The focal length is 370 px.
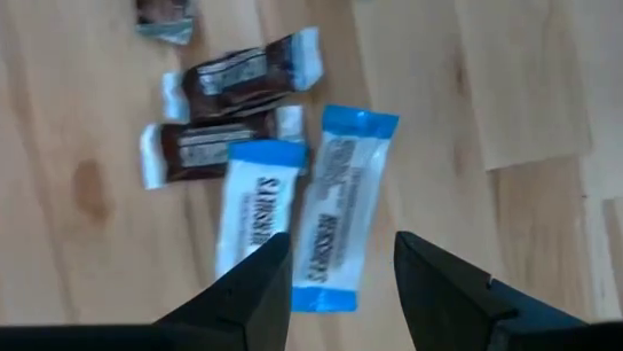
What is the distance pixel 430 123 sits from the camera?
167mm

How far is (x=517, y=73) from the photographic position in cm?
16.1

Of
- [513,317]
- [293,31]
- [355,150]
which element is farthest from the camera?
[293,31]

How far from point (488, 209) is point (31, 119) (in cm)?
23.7

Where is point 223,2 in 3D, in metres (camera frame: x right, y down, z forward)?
(-0.042, -0.083, 0.180)

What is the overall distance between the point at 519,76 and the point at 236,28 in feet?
0.43

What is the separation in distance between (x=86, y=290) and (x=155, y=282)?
0.04 meters

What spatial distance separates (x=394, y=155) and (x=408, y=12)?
0.06 meters

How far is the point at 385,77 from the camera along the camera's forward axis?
17.0 cm

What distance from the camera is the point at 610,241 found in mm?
157

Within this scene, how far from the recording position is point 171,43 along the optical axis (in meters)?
0.18

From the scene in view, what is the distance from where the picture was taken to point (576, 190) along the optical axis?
0.520 feet

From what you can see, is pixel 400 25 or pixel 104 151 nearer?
pixel 400 25

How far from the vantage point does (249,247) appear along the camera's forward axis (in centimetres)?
16.6

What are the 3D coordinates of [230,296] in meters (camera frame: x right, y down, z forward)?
(-0.015, 0.022, 0.066)

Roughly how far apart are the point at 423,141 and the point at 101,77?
0.540 ft

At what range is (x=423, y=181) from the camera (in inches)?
6.64

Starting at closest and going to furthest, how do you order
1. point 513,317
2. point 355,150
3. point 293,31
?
1. point 513,317
2. point 355,150
3. point 293,31

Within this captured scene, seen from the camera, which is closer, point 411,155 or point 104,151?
point 411,155

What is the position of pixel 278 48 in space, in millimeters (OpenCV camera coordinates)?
(-14, -55, 163)

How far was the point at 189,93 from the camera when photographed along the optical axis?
17.3 centimetres

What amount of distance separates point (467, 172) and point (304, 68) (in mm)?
86
